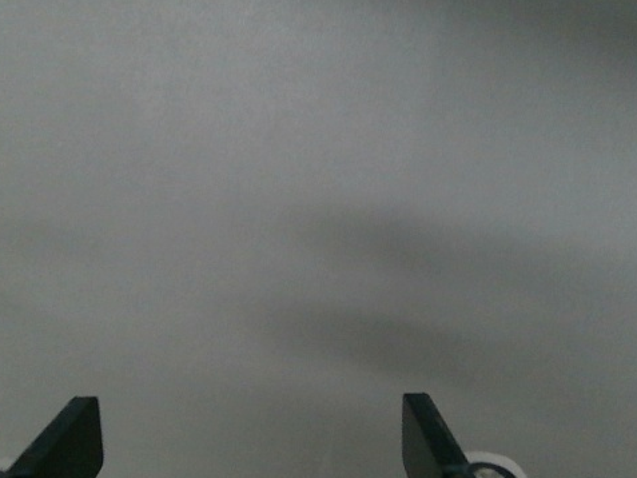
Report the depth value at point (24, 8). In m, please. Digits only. 0.394
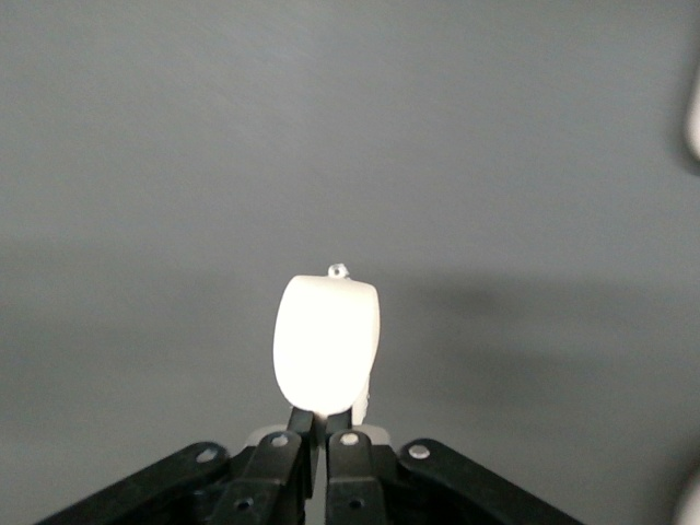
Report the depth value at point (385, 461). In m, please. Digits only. 0.116
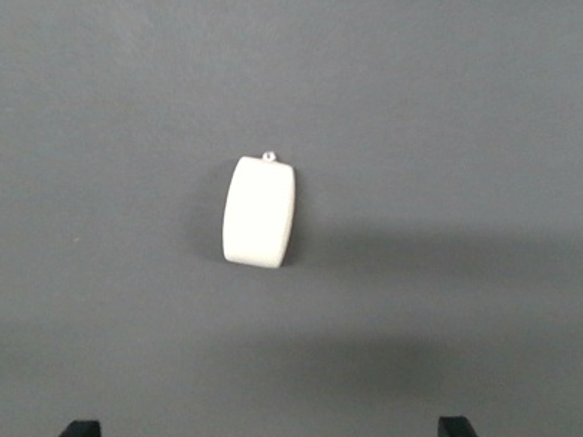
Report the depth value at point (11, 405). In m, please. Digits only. 0.385
